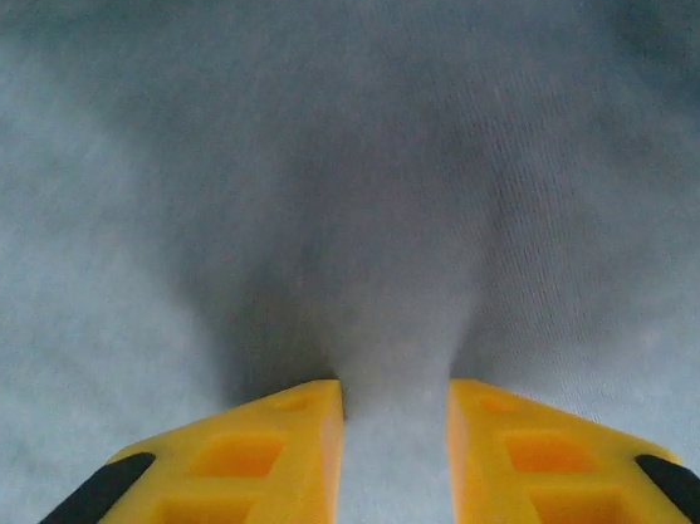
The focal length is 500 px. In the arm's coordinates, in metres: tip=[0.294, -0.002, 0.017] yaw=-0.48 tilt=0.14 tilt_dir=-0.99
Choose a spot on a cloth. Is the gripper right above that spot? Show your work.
Cloth: pixel (393, 184)
Where the gripper would land: (391, 390)
Offset right in the image ≈ 0.000 m
Offset up in the image ≈ 0.045 m
Image right, in the arm's axes = (cos(yaw), sin(yaw)) = (cos(-0.48), sin(-0.48)) = (0.887, -0.462)
Image up, in the arm's axes = (-sin(yaw), cos(yaw)) = (0.462, 0.887)
Move = offset right · image right + offset up · image up = 0.000 · (0.887, -0.462) + 0.045 · (0.462, 0.887) = (0.021, 0.040) m
Target = tip + move = (0.294, -0.002) + (0.021, 0.040) = (0.315, 0.038) m
Length of the move = √(0.021² + 0.040²) = 0.045 m
Lined up (within 0.02 m)? 0.045 ≥ 0.02, so no
